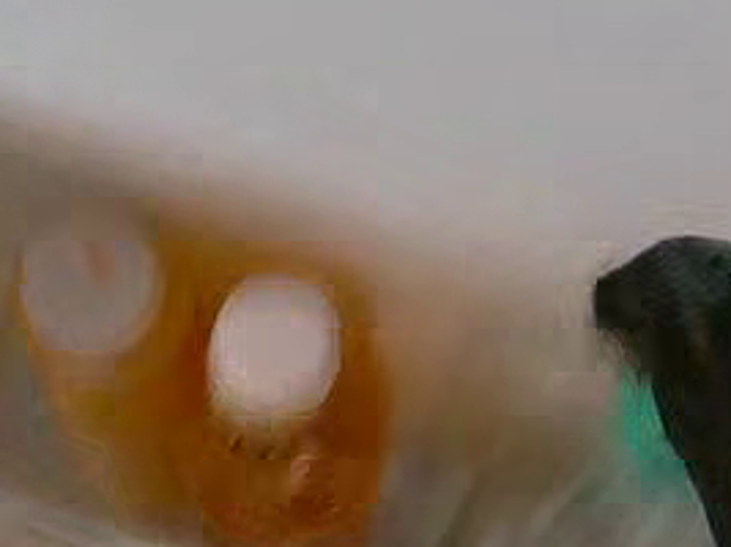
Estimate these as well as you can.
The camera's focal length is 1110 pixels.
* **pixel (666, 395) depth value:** 3.9 in.
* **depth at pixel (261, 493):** 12.0 in.
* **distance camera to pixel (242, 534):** 12.9 in.
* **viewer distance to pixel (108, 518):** 13.6 in.
